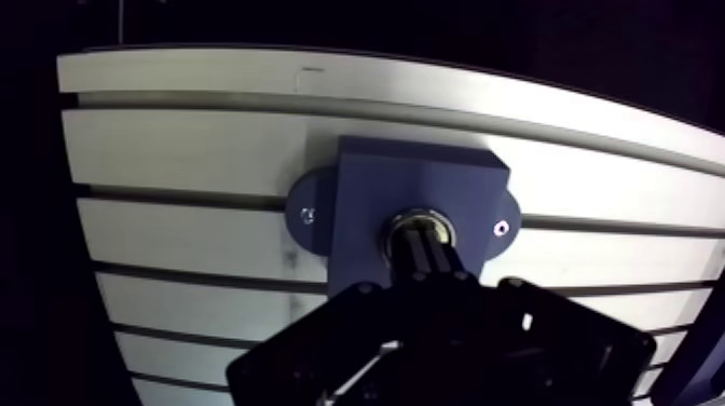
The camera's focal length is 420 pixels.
1. Give me the direct distance from the point at (332, 81) to the blue housing at (356, 194). Give it in millimeters.
around 51 mm
2. Which one is less deep in the scene, the point at (543, 233) or the blue housing at (356, 194)?
the blue housing at (356, 194)
3. How far are the point at (131, 224) and the point at (343, 147) from each other (millimeters)?
around 124 mm
4. What is the distance between the camera and the point at (131, 224) (millimeters)?
around 202 mm
5. Is the point at (597, 172) farther from the camera than the point at (674, 278), or is it the other way around?
the point at (674, 278)
6. What's the distance to the point at (332, 81) from the camera position (millimeters)?
around 175 mm
